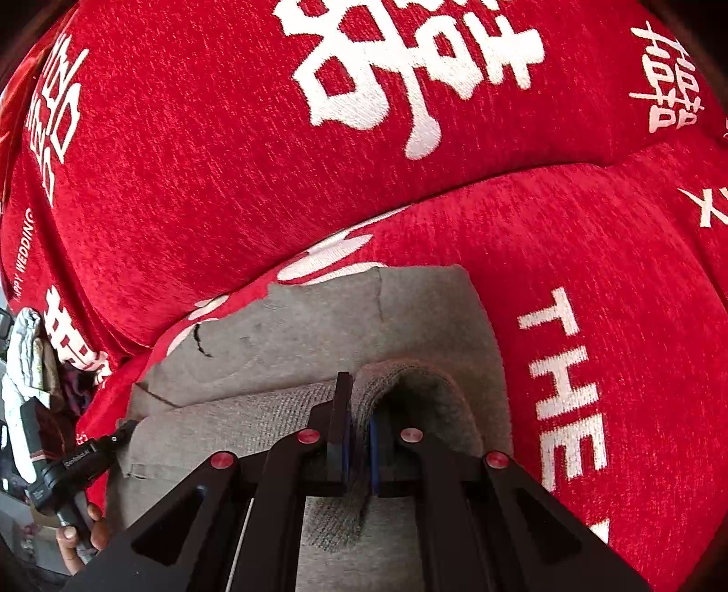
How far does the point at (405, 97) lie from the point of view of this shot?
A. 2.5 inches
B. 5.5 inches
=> B
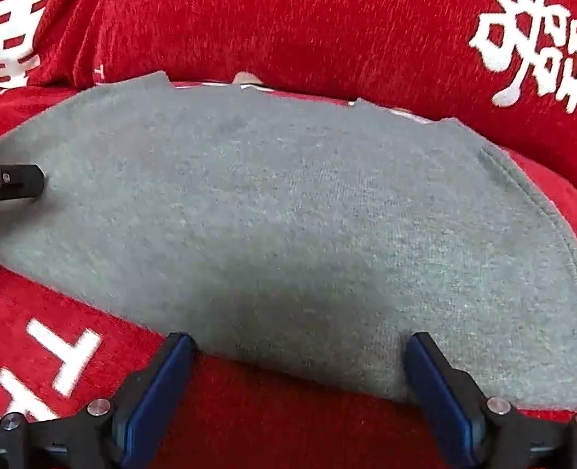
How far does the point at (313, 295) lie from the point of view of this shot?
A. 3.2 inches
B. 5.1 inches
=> B
